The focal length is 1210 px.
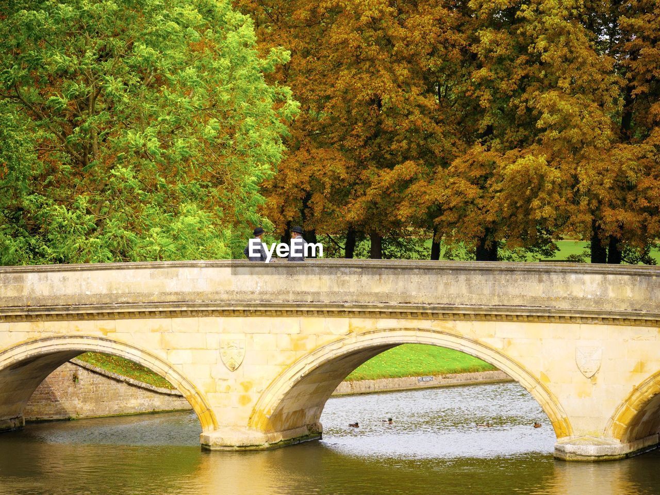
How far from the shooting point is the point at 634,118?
36281mm

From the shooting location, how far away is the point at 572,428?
25.9 metres

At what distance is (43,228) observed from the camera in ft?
113

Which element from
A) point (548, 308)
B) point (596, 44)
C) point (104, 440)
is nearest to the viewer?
point (548, 308)

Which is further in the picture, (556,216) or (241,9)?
(241,9)

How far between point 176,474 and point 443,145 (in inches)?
661

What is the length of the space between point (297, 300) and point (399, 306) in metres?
2.41

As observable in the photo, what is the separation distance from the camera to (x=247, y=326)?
27766 mm

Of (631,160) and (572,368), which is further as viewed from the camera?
(631,160)

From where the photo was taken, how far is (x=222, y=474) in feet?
84.1

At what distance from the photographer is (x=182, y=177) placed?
115 ft

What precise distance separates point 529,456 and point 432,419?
6797 millimetres

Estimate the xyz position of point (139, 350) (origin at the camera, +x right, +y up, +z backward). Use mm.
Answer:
(-4446, -2400, -28250)

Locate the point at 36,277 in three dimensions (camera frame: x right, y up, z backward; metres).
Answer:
(-6.98, -0.72, -28.80)

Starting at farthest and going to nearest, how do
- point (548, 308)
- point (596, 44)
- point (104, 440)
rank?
point (596, 44)
point (104, 440)
point (548, 308)

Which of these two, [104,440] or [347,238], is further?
[347,238]

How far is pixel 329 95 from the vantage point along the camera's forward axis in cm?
4034

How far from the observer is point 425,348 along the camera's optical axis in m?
46.1

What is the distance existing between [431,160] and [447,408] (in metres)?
8.27

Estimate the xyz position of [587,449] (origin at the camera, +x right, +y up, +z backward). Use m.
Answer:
(5.46, -4.30, -25.70)

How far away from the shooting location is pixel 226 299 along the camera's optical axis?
27.8 meters

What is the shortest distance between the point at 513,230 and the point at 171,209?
10.1 metres

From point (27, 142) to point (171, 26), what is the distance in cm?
509
